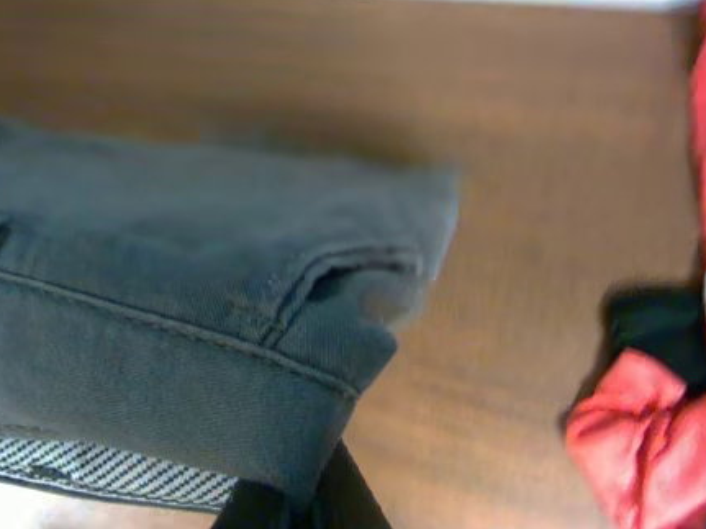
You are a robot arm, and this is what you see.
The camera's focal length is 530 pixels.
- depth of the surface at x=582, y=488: 453 mm
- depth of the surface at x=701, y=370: 443 mm
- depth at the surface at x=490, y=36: 550 mm
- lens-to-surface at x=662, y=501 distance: 416 mm
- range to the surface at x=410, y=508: 467 mm
